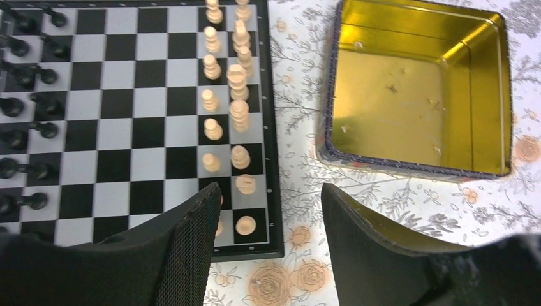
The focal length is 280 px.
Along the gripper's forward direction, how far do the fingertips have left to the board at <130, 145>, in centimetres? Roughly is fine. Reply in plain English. Only counting the approach direction, the board at <130, 145> is forward of the fingertip plane by 10 cm.
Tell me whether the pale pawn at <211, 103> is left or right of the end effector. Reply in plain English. The pale pawn at <211, 103> lies to the gripper's left.
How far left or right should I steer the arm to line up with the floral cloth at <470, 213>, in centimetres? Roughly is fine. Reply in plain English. The left-right offset of the floral cloth at <470, 213> with respect to the end effector is 21 cm to the right.
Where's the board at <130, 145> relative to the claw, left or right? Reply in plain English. For alignment with the board at <130, 145>, the direction of travel is left.
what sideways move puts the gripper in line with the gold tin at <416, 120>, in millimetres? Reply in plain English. Measured sideways from the fingers, the position of the gold tin at <416, 120> is 158 mm to the right.
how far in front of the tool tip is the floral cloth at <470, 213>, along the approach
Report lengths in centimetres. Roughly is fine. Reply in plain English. Looking down the gripper's axis, the fingertips are behind the floral cloth at <470, 213> by 6 cm.
